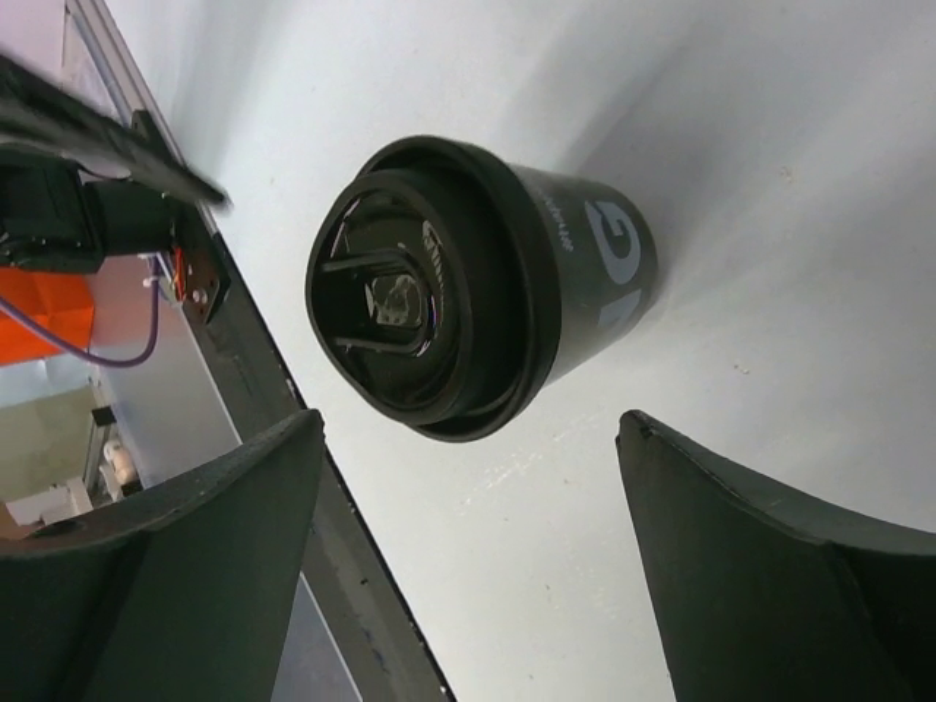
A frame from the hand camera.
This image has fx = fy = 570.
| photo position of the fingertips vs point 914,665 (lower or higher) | higher |
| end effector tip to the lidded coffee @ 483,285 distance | 1.4 in |
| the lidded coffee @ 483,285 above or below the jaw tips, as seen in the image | above |
